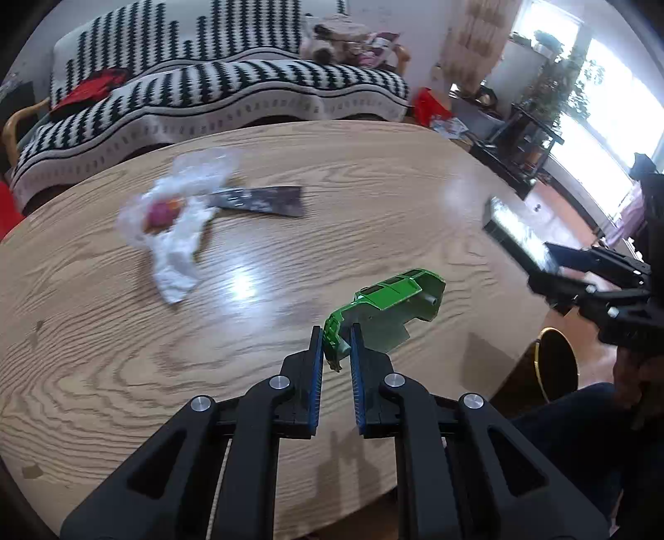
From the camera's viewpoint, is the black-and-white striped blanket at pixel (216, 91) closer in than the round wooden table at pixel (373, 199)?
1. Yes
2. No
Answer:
2
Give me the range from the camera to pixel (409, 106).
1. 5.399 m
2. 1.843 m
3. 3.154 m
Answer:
2
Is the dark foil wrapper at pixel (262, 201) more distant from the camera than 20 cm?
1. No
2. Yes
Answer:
2
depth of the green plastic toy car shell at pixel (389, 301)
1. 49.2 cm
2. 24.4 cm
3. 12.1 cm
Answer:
3
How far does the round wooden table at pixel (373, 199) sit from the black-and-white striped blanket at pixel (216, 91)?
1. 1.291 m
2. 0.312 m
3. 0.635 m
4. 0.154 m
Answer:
3
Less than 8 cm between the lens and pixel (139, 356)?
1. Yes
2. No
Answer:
2
